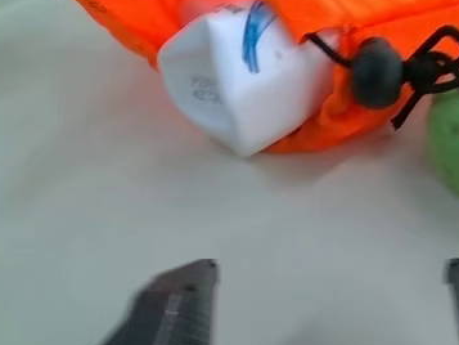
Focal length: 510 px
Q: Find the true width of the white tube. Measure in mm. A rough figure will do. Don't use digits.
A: Forty-five millimetres
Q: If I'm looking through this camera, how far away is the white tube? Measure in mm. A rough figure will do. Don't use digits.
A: One hundred forty-three millimetres
